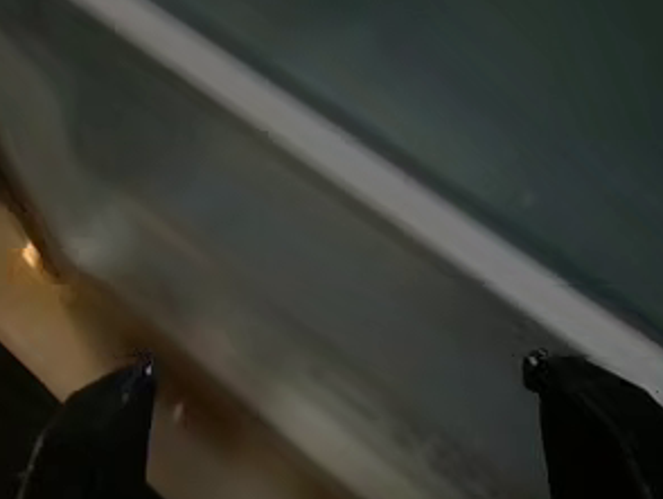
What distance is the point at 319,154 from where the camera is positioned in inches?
7.35

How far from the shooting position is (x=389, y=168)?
18.5 cm

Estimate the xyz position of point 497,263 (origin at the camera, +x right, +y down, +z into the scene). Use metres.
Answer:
(0.031, 0.003, 0.176)

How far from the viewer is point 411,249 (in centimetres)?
19.5

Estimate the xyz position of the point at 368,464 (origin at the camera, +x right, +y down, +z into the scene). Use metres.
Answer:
(0.014, 0.086, 0.367)

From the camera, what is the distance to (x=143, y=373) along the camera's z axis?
10.3 centimetres

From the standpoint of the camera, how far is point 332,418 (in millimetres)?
366

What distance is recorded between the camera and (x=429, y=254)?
18.8cm

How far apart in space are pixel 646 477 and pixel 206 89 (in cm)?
14.9

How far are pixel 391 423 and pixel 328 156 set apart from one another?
0.164m

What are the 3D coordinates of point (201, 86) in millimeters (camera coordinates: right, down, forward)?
(-30, -38, 208)

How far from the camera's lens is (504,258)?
0.176m

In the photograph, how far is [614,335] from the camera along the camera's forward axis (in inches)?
6.68

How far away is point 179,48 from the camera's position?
21.5 centimetres
